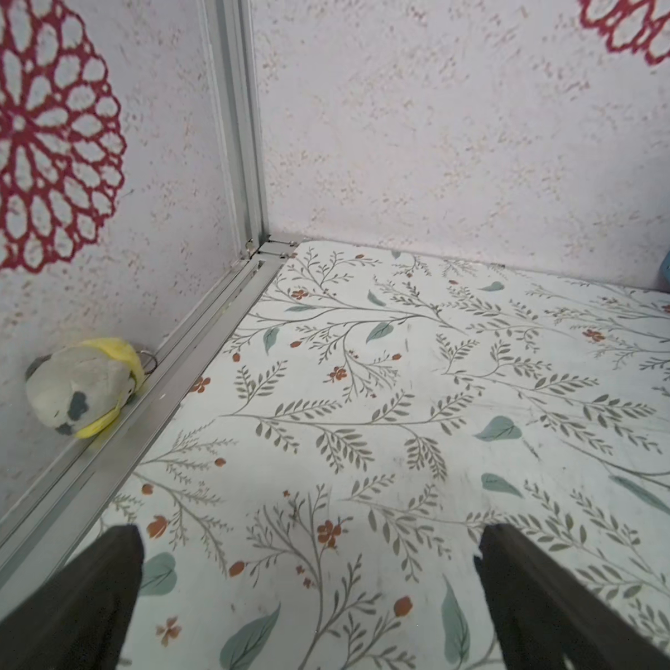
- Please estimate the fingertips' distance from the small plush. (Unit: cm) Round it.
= 23
